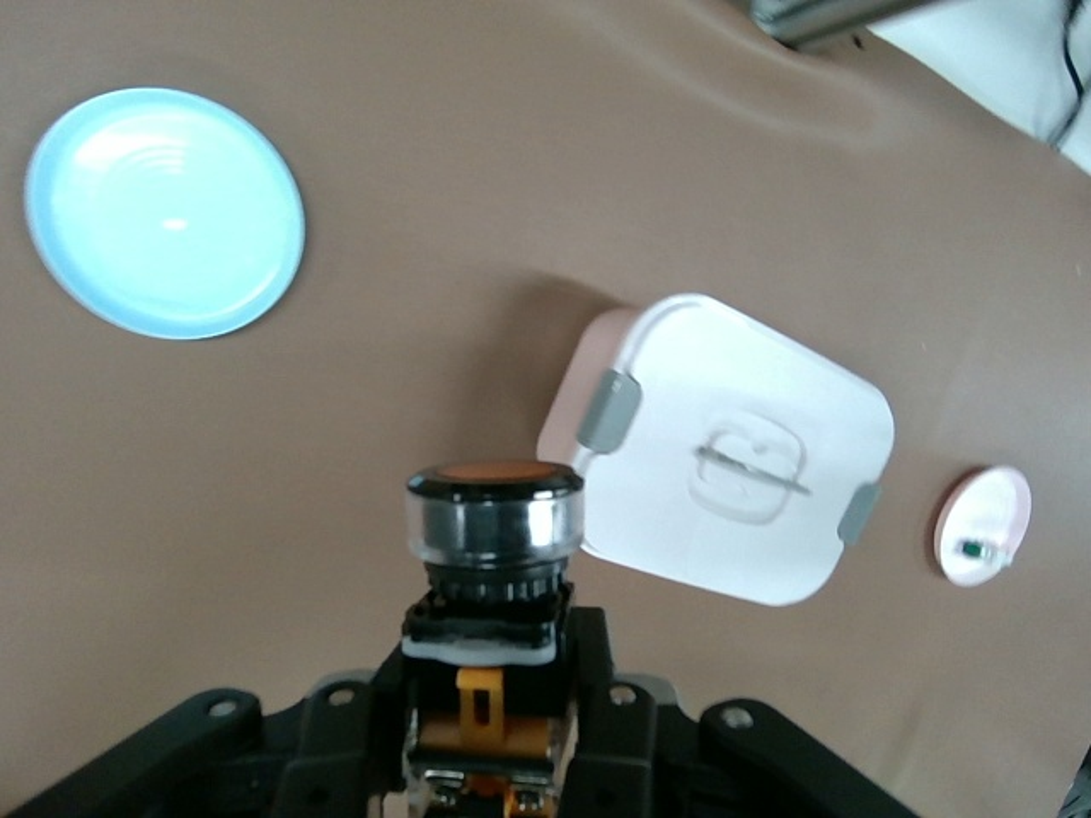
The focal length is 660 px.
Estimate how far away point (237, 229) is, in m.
0.533
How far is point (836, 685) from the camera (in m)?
0.964
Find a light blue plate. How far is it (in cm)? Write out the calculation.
Position in the image: (164, 208)
Endpoints: (165, 89), (165, 336)
Apparent span = 336 − 89 = 247 px
Physical span ≈ 18.5 cm
Depth = focal length × physical span ÷ apparent span = 660 × 18.5 ÷ 247 = 49.4 cm
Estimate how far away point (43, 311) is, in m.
0.506
